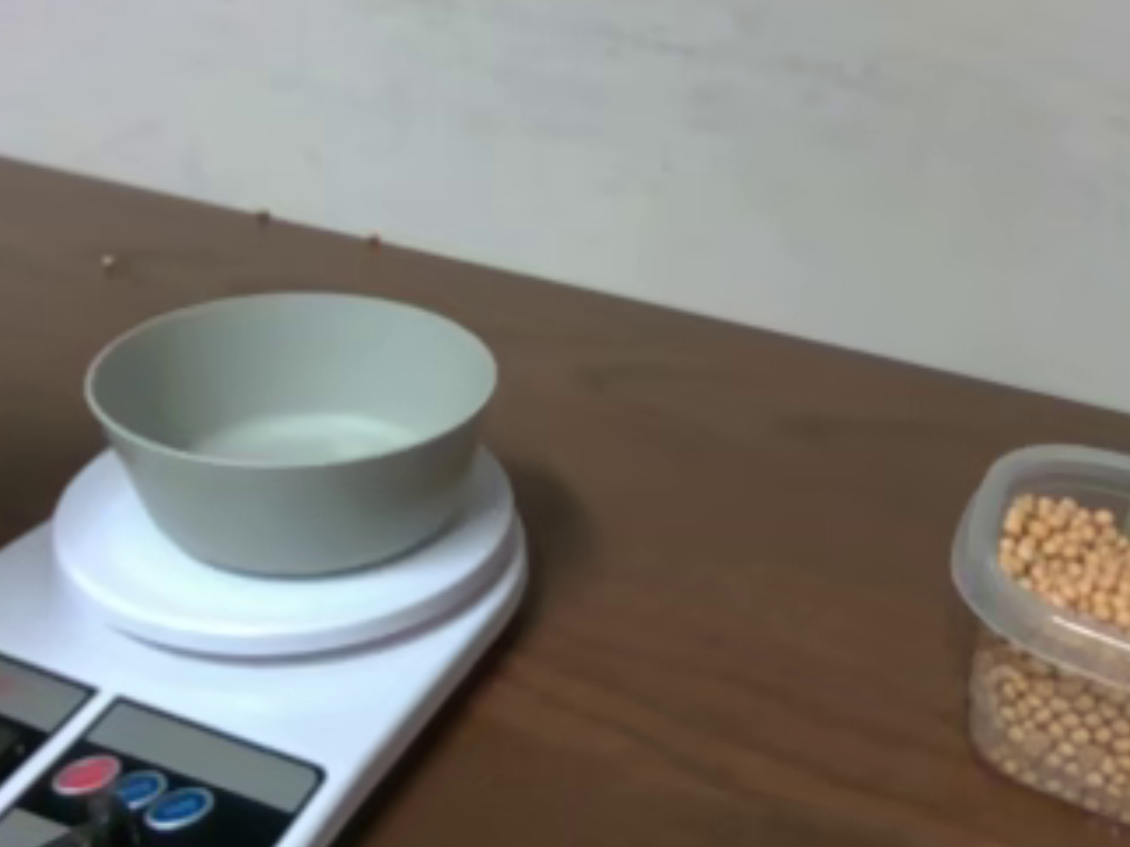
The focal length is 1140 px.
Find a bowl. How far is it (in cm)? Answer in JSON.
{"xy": [285, 404], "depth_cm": 39.2}
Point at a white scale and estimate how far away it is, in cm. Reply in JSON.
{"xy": [162, 680], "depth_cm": 31.1}
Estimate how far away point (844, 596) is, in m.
0.415
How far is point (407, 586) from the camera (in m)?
0.334
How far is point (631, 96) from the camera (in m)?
0.597
